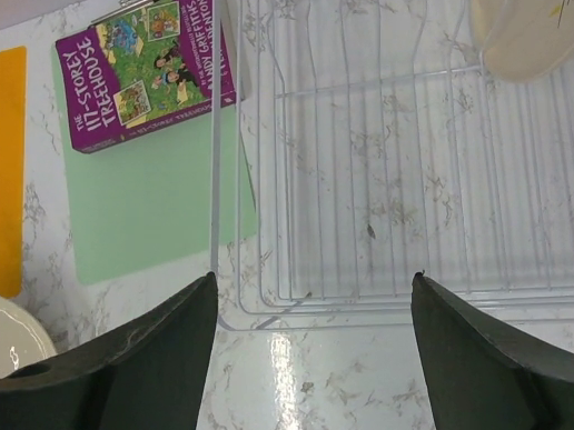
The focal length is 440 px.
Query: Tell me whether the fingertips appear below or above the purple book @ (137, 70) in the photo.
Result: In the photo, the fingertips are below the purple book @ (137, 70).
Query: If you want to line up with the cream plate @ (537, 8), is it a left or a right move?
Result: The cream plate @ (537, 8)? right.
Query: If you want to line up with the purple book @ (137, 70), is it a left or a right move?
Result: The purple book @ (137, 70)? left.
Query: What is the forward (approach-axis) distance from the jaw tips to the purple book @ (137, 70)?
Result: Around 34.5 cm to go.
